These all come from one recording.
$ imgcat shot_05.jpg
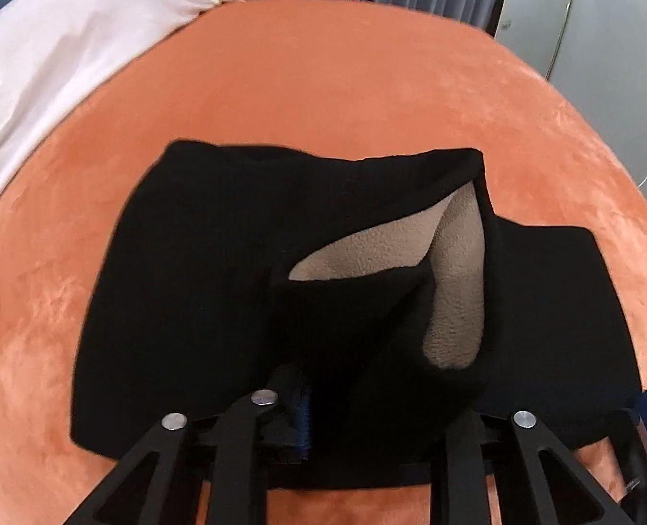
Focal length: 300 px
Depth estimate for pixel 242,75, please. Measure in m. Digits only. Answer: 0.33
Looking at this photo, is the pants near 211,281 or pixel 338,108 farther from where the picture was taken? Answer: pixel 338,108
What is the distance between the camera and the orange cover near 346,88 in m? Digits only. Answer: 0.31
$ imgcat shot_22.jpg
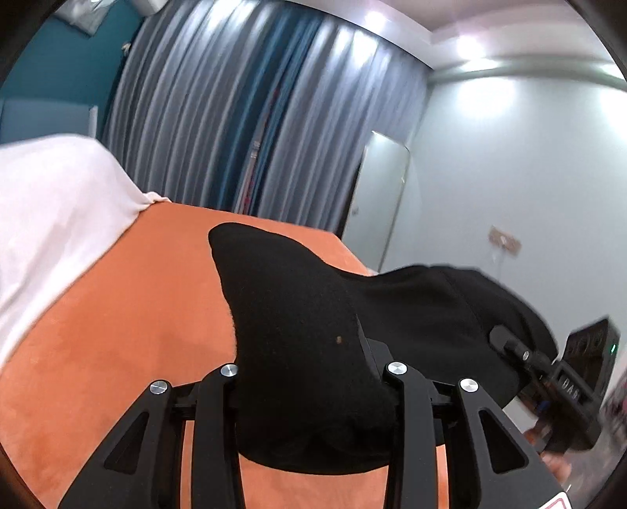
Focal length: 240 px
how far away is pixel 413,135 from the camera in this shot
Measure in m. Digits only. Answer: 2.20
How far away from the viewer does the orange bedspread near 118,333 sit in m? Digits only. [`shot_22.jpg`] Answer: 0.34
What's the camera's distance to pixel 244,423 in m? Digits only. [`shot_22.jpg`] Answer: 0.06
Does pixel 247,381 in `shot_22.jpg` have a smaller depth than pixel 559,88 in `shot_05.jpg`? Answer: yes
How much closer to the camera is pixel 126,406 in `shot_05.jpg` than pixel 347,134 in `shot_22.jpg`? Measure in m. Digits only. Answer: 1.96
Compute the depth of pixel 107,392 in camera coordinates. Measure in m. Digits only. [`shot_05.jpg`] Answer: 0.11
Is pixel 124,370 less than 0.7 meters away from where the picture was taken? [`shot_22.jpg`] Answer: yes
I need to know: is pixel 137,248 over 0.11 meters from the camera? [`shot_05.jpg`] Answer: yes
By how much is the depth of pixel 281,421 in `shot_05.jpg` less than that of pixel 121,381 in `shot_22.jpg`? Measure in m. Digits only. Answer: 0.18
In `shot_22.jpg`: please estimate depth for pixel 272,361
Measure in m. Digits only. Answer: 0.08
